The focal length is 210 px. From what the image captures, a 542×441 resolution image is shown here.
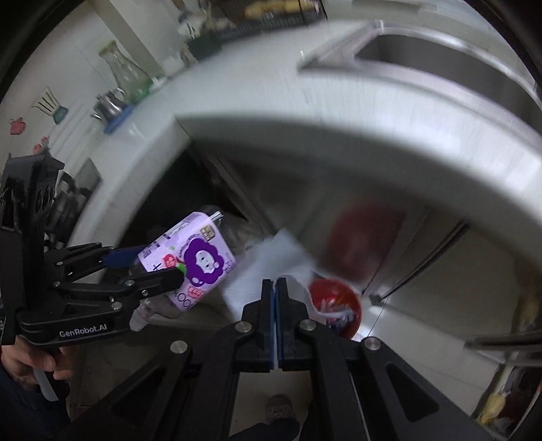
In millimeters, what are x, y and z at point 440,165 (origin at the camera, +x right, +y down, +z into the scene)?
(115, -46, 101)

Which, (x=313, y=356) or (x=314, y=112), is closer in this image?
(x=313, y=356)

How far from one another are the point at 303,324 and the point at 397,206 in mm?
179

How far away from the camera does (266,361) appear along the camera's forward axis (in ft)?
0.211

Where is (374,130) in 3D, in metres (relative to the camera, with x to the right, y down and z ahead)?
(0.072, -0.072, 0.121)

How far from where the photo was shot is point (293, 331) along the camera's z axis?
77 millimetres

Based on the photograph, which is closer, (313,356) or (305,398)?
(313,356)

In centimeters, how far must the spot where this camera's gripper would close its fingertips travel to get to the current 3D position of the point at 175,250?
10.1

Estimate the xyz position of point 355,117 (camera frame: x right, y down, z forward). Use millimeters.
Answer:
(64, -86, 131)

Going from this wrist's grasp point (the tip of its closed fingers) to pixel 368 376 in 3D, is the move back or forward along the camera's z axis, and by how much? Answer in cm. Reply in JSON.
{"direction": "back", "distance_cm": 7.8}

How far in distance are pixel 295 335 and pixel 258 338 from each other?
0.048ft

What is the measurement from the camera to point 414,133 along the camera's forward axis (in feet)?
0.356

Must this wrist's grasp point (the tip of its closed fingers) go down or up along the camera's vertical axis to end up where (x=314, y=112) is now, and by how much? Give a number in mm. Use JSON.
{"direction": "up", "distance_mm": 135}

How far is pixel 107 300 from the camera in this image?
3.82 inches

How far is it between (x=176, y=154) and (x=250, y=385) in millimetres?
902

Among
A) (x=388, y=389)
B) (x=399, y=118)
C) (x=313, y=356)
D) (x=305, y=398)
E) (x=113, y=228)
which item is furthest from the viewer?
(x=305, y=398)

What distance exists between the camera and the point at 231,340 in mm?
69

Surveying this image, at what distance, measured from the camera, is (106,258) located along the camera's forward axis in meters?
0.147

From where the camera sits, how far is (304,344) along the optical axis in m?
0.071

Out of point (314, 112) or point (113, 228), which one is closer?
point (314, 112)

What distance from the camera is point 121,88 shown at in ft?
1.247

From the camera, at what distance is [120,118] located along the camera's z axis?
406mm

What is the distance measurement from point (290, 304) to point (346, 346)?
36 mm

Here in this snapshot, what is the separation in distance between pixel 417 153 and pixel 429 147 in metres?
0.010

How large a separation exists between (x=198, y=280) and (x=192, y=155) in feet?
0.766

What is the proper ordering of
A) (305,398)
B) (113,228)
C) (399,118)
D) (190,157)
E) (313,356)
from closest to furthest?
1. (313,356)
2. (399,118)
3. (113,228)
4. (190,157)
5. (305,398)

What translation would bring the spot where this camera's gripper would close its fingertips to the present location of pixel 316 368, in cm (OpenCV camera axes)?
(1.4, 0.8, -7.3)
